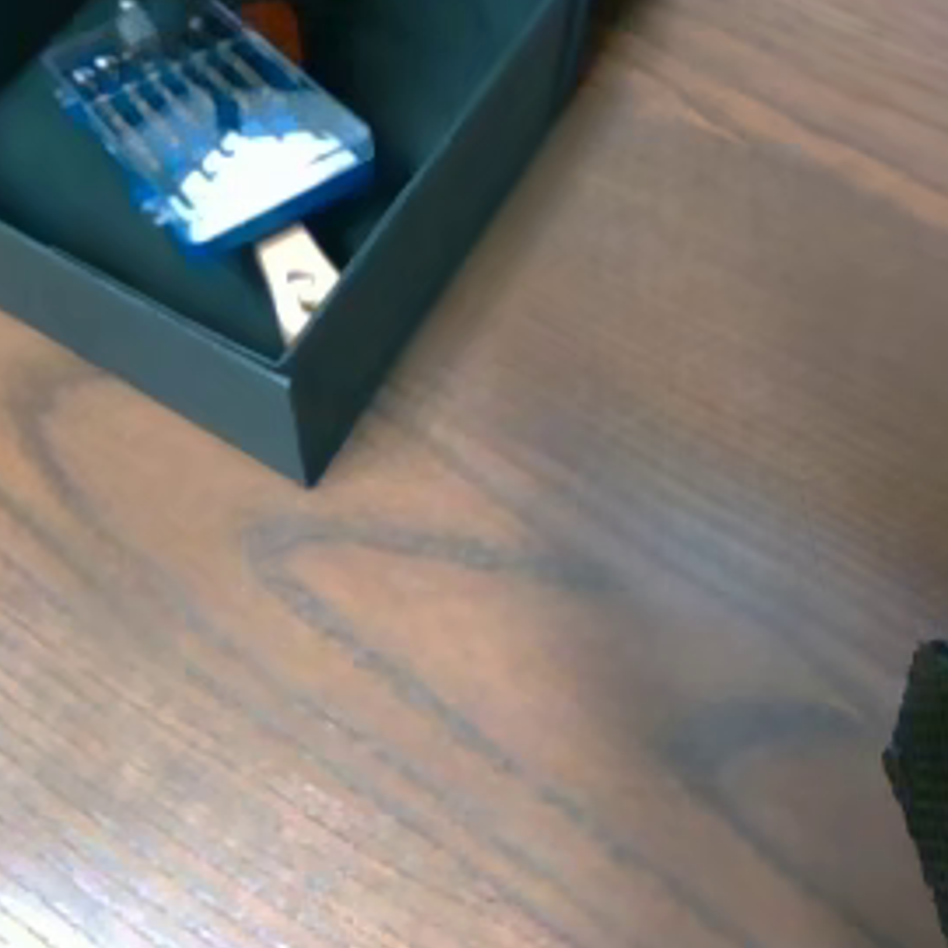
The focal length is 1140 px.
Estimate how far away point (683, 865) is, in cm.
30.8
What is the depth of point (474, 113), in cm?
34.1
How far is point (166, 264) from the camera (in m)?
0.407
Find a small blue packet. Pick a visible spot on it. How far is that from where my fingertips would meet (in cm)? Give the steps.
Where the fingertips would meet: pixel (340, 737), depth ≈ 9.5 cm
Small blue packet: pixel (239, 148), depth ≈ 38.3 cm
Forward = object depth - fingertip depth = 38.3 - 9.5 = 28.8 cm
Right of the fingertips ≈ -3.5 cm
Down from the fingertips ≈ -9.3 cm
Distance = √(forward² + right² + down²) = √(28.8² + (-3.5)² + (-9.3)²) = 30.5 cm
